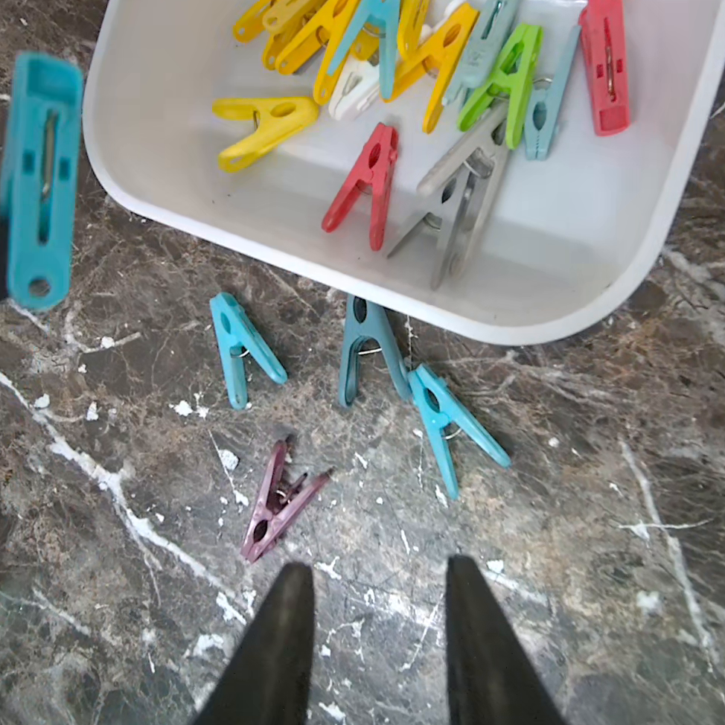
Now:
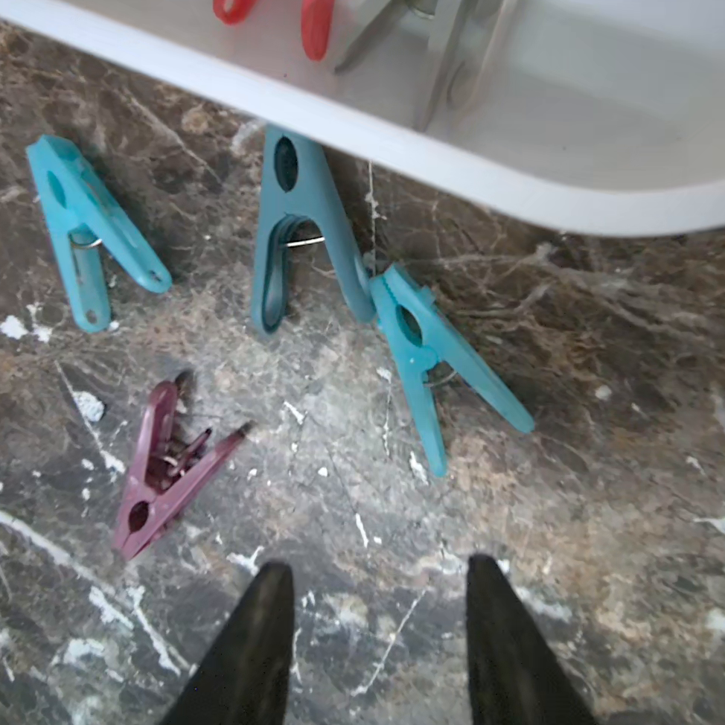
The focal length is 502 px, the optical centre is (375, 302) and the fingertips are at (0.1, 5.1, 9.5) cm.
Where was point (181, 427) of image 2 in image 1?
[287, 472]
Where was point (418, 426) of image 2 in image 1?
[440, 467]
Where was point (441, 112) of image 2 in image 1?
[446, 278]
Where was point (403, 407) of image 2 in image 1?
[430, 455]
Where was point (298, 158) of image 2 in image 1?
[366, 303]
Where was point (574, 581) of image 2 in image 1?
[546, 574]
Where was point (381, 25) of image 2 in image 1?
[412, 233]
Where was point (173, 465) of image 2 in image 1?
[283, 496]
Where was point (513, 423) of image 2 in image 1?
[500, 463]
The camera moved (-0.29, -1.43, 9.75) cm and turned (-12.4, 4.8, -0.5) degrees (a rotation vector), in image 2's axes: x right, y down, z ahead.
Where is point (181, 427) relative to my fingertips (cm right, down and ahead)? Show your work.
Same point in image 1: (287, 472)
Lens distortion: small, but non-square pixels can throw off triangulation
Depth ≈ 16.5 cm
Right of the camera ≈ -6.4 cm
Down from the camera ≈ 3.9 cm
From the fingertips = (right, down, depth) − fingertips = (-6.4, 3.9, 16.5) − (0.1, 5.1, 9.5) = (-6.5, -1.2, 7.0) cm
Between the fingers? no
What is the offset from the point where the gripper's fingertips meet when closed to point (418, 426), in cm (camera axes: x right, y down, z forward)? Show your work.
Same point in image 1: (440, 467)
Lens distortion: small, but non-square pixels can throw off triangulation
Depth ≈ 13.6 cm
Right of the camera ≈ 1.2 cm
Down from the camera ≈ 3.1 cm
From the fingertips = (right, down, depth) − fingertips = (1.2, 3.1, 13.6) − (0.1, 5.1, 9.5) = (1.1, -2.0, 4.1) cm
Between the fingers? no
